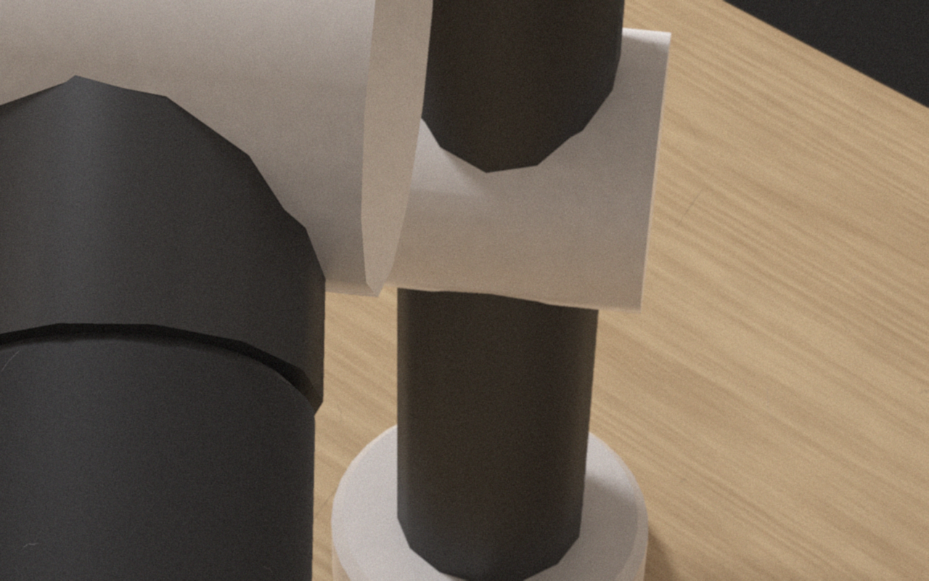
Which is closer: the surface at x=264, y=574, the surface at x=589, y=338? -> The surface at x=264, y=574, it seems.
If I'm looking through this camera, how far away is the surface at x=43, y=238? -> 38.2 cm from the camera.
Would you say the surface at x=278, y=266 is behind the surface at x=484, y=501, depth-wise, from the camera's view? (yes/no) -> No.
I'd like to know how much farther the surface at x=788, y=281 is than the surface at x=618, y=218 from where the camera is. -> My estimate is 29.4 cm.
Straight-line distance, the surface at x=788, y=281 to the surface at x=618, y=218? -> Roughly 30.7 cm.
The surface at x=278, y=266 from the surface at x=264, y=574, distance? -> My estimate is 5.1 cm.
